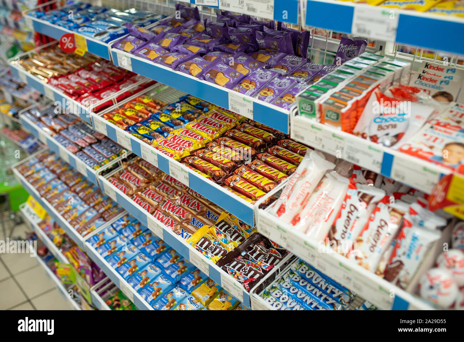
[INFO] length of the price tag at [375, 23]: 6.0cm.
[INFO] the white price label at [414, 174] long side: 6.2cm.
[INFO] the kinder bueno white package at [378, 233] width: 4.5cm.
